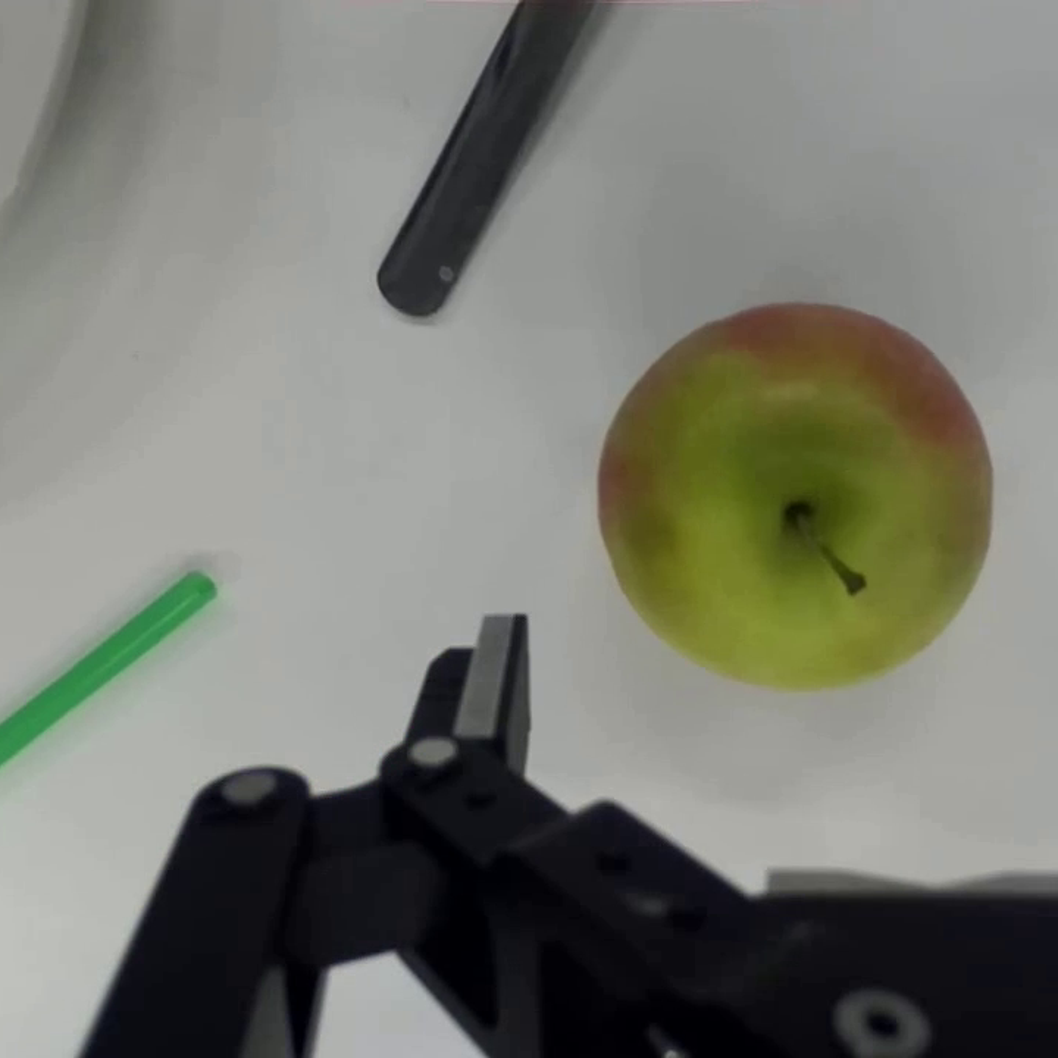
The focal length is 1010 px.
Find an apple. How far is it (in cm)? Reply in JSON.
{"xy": [794, 450], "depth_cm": 15.6}
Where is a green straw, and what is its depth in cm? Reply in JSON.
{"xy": [160, 619], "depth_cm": 23.4}
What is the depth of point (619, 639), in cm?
22.8
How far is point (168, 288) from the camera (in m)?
0.225
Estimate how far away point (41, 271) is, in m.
0.227
